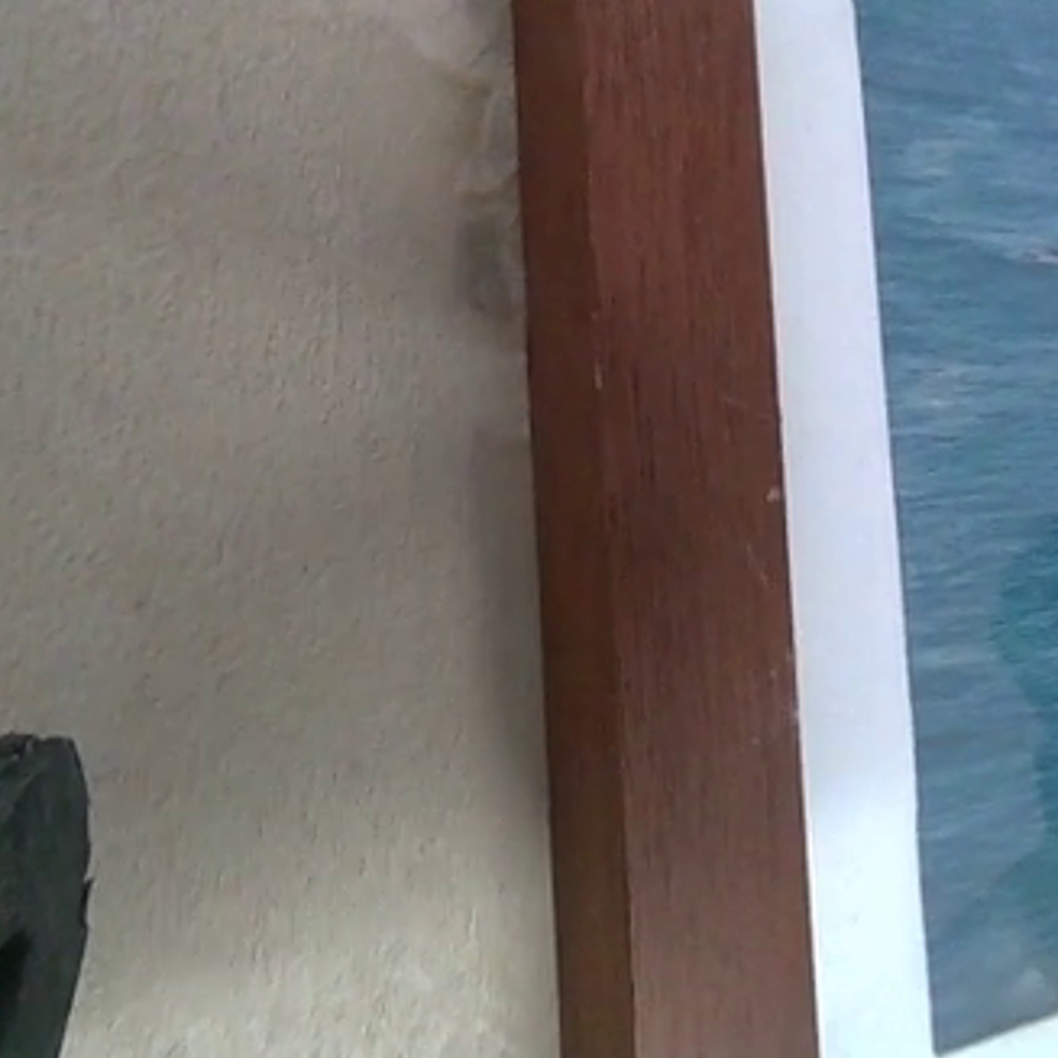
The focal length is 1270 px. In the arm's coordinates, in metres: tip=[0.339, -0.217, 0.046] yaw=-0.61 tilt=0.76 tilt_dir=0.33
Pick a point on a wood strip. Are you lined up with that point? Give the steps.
Wood strip: at (655, 431)
Where the gripper would land if lowered vertically: (421, 751)
Gap right in the picture: about 0.020 m
Gap up in the picture: about 0.031 m
Picture right, in the arm's axes = (cos(yaw), sin(yaw)) = (cos(-0.61), sin(-0.61)) = (0.820, -0.573)
Picture up, in the arm's axes = (-sin(yaw), cos(yaw)) = (0.573, 0.820)
Move = gap right * picture right + gap up * picture up = 0.020 * (0.820, -0.573) + 0.031 * (0.573, 0.820) = (0.034, 0.014) m
Target = tip + move = (0.339, -0.217) + (0.034, 0.014) = (0.373, -0.203) m
Distance to move = sqrt(0.034^2 + 0.014^2) = 0.037 m
Lined up (within 0.02 m)? 0.037 >= 0.02, so no
